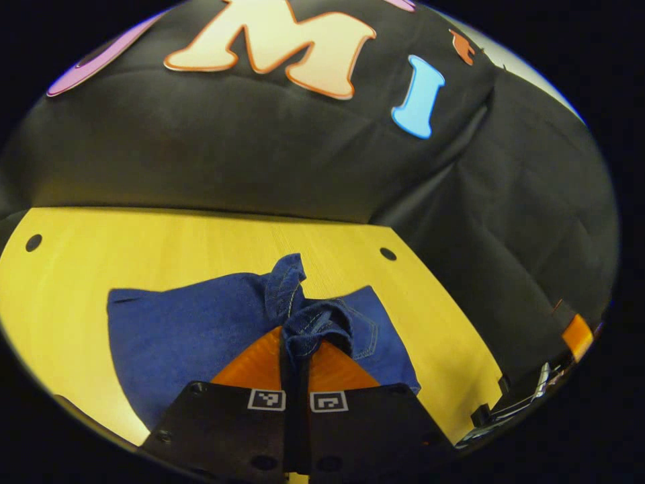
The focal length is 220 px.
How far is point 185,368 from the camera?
0.477 feet

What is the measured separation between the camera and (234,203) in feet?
1.43

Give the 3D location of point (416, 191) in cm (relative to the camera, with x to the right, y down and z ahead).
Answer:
(32.6, -19.7, 67.4)

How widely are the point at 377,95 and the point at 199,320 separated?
0.56m

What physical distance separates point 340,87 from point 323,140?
140mm

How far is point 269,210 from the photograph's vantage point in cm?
48.8

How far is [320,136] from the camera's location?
388mm

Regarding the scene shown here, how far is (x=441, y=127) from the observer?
47.6 cm

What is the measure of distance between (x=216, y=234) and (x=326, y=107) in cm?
35.9

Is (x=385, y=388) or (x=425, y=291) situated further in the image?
(x=425, y=291)

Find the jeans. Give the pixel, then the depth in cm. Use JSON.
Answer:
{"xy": [193, 329], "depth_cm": 18.9}

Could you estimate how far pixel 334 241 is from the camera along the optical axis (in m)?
0.52

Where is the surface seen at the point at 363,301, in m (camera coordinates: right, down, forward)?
(0.073, 0.117, 0.358)

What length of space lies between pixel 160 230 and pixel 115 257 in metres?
0.11

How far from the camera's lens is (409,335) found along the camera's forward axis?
13.72 inches

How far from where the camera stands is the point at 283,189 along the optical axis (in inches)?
17.98

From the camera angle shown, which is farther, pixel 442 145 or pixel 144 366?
pixel 442 145

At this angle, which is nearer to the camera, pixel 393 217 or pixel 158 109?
pixel 158 109
